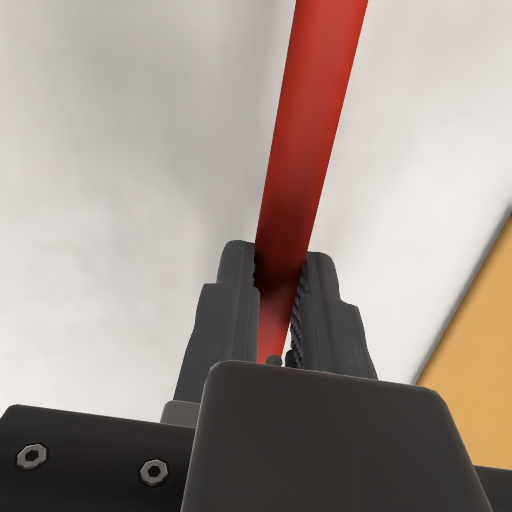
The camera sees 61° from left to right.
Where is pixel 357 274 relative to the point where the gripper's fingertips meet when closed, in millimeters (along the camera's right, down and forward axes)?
(44, 1, 54)

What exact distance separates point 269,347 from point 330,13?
4.30 inches

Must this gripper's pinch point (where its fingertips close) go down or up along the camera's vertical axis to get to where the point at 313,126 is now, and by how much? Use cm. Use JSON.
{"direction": "up", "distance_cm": 4.4}

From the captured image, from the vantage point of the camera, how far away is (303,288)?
5.47 inches

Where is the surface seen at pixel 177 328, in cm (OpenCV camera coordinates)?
(-4.3, 3.9, 23.4)

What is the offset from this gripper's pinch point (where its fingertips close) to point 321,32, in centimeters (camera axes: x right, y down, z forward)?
(1.0, -6.4, -5.0)

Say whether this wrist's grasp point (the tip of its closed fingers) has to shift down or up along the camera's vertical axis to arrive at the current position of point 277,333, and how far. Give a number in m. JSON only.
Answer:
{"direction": "down", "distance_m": 0.020}

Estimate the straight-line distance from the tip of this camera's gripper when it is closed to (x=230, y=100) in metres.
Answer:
0.075

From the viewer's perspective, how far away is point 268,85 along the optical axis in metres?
0.170

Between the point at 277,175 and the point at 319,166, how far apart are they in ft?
0.041

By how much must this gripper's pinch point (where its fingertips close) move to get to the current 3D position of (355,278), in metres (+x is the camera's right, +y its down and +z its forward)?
(0.043, 0.003, 0.055)

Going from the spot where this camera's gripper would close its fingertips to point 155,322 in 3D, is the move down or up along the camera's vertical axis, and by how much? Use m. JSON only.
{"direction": "down", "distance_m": 0.028}

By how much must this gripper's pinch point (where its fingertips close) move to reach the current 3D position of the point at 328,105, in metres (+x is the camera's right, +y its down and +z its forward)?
(0.013, -0.049, -0.041)

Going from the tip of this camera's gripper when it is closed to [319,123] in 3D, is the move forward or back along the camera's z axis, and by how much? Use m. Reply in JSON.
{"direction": "back", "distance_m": 0.039}

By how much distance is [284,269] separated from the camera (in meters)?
0.143

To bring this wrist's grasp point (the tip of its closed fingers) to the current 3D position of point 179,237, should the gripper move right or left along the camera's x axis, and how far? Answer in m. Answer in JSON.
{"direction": "left", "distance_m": 0.043}

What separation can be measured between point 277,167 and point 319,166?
1.2cm

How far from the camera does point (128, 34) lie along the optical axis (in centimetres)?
16.3

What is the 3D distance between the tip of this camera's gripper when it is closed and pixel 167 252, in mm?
73

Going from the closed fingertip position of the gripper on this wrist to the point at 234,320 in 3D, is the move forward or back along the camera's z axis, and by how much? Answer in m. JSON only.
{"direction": "back", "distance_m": 0.047}
